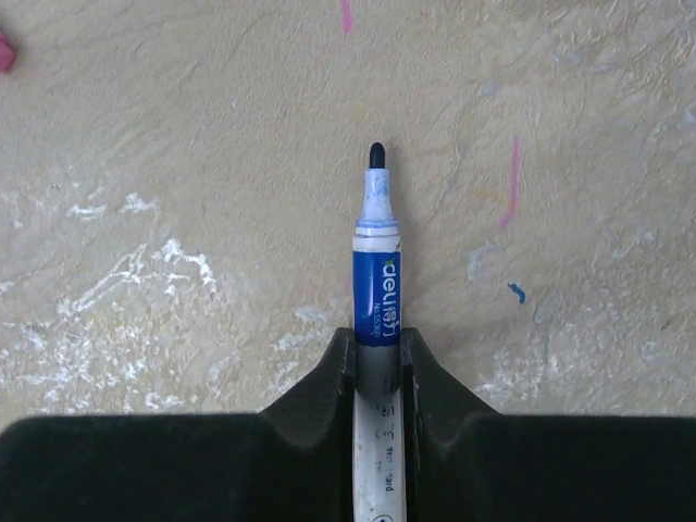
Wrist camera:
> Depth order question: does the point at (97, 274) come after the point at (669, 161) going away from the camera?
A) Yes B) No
A
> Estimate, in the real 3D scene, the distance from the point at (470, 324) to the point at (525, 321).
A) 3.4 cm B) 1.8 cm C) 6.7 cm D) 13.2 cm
B
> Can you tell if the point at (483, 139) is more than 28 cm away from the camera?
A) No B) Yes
A
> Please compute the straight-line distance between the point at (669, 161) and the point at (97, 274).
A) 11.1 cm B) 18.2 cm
B
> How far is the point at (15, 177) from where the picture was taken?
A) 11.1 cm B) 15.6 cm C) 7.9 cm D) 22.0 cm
B
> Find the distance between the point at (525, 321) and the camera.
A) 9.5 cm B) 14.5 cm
B
